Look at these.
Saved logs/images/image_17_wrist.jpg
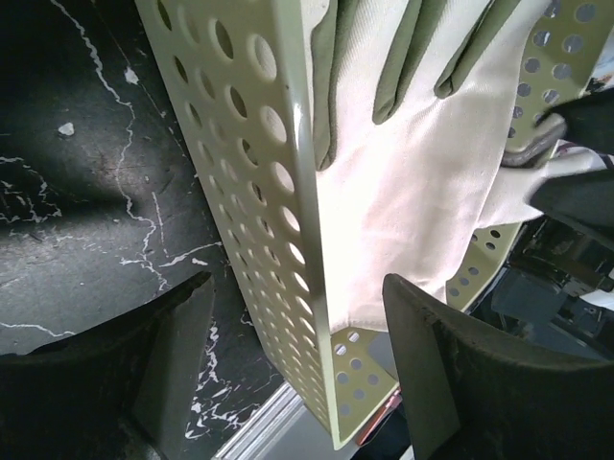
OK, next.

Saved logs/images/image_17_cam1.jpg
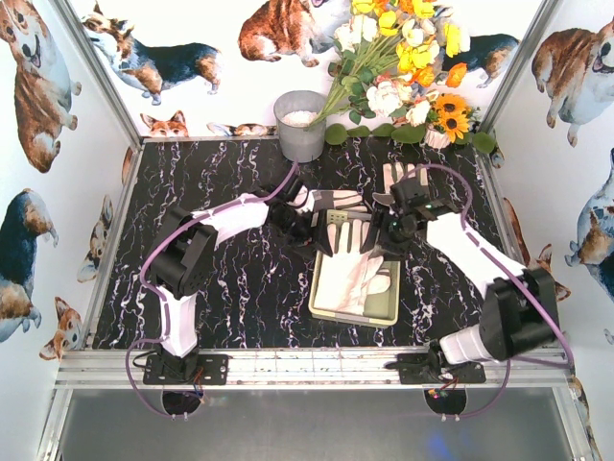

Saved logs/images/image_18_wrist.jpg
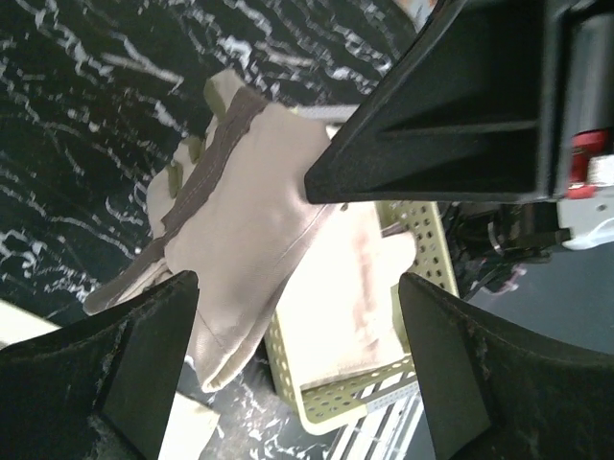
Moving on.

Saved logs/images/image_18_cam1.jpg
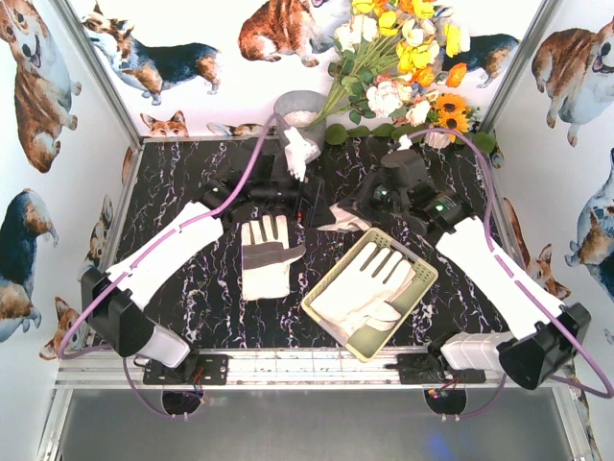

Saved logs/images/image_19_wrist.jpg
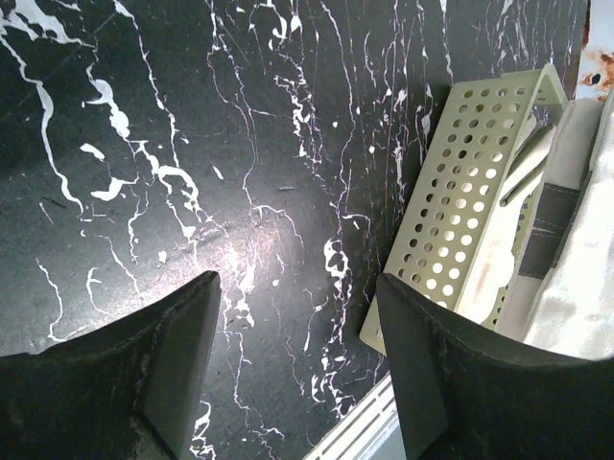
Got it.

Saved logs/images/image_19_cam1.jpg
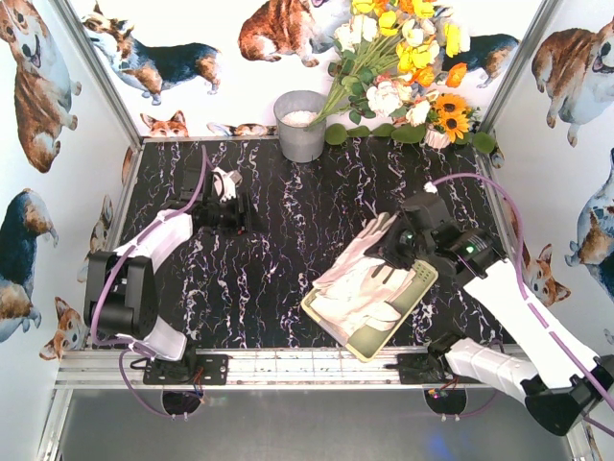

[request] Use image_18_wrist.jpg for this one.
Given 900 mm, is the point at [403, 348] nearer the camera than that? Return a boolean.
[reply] true
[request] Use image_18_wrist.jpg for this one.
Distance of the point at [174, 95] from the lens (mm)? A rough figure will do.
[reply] 402 mm
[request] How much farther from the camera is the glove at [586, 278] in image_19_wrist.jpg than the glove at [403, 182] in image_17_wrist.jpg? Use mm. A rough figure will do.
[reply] 52 mm
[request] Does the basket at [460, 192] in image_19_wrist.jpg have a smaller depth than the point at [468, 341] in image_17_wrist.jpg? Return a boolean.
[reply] false
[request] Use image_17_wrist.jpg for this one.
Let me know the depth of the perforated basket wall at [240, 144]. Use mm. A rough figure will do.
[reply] 106 mm
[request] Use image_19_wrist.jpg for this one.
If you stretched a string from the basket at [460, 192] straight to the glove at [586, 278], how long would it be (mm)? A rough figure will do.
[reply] 111 mm
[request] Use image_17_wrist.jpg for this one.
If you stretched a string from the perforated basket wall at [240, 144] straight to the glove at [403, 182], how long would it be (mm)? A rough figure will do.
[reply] 131 mm
